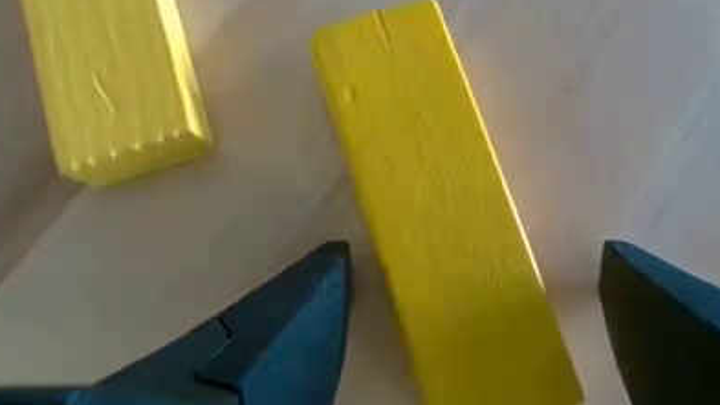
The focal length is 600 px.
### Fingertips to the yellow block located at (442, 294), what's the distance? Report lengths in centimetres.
1.7

